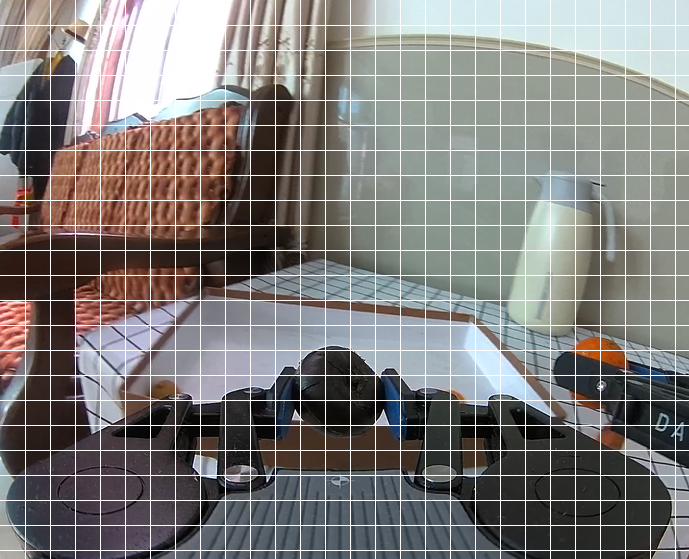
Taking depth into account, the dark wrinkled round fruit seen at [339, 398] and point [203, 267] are 0.62m apart.
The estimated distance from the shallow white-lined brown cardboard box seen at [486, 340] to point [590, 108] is 0.56m.
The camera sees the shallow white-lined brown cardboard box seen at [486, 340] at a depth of 0.36m.
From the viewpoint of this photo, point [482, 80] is 0.58m away.
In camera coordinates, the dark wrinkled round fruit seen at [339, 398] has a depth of 0.12m.
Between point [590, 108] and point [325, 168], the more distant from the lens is point [325, 168].
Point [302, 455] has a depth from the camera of 0.20m.
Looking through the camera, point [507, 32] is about 0.53m away.
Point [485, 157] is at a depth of 0.62m.
